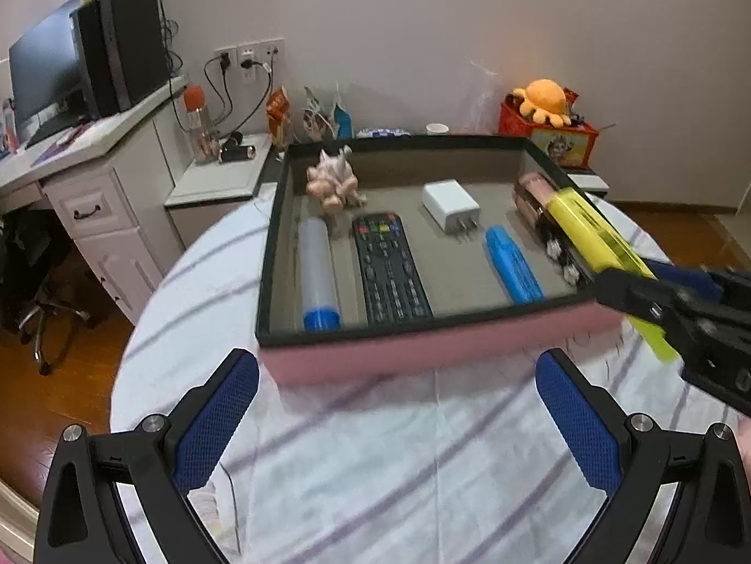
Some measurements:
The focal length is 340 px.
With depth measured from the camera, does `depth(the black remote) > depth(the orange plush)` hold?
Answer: No
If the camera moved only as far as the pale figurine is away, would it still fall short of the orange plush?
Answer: Yes
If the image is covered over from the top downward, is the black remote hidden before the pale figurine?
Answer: No
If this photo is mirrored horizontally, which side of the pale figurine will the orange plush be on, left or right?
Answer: Left
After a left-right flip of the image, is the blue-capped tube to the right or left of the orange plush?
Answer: Right
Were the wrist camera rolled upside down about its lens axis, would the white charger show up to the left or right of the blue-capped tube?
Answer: Left
